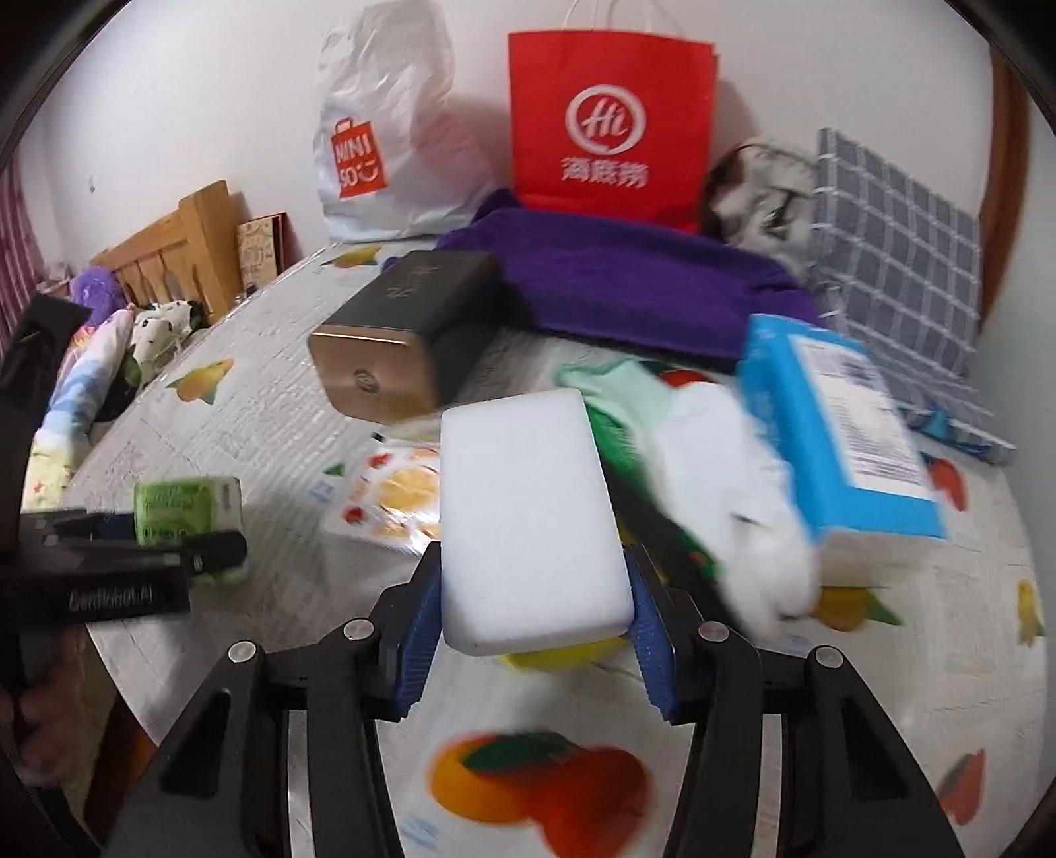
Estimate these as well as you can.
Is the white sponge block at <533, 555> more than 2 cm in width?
yes
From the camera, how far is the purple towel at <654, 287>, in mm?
353 mm
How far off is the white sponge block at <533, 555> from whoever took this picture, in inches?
4.1 in
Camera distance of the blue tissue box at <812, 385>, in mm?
174 mm
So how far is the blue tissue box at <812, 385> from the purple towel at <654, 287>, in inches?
8.6 in
